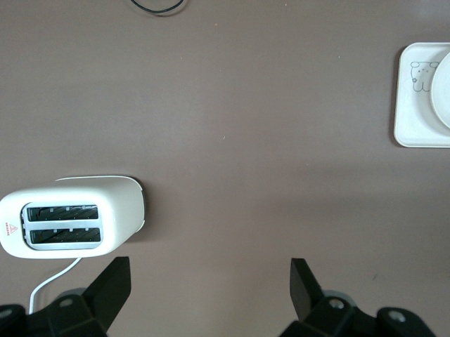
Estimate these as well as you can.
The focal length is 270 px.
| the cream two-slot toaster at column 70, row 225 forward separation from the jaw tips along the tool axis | 13.1 in |
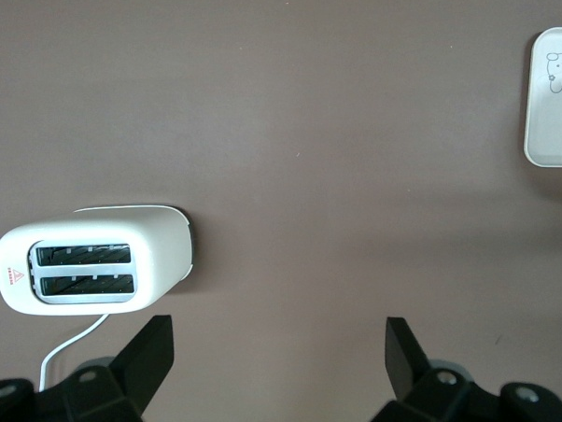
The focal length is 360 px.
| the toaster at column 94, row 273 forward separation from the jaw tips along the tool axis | 13.1 in |
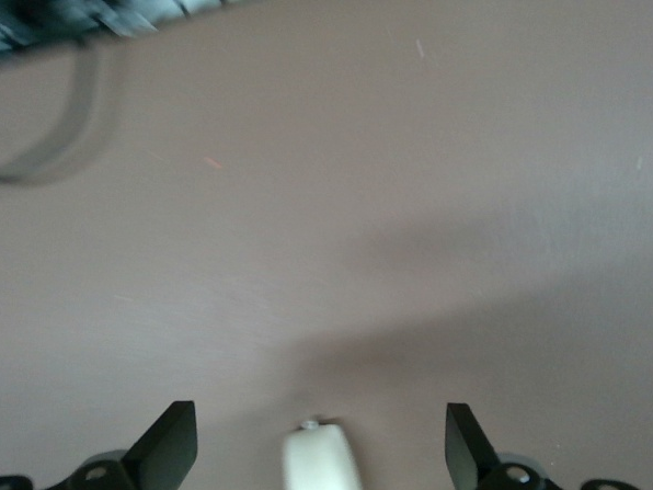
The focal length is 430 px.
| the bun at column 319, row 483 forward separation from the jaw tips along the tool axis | 2.5 in |
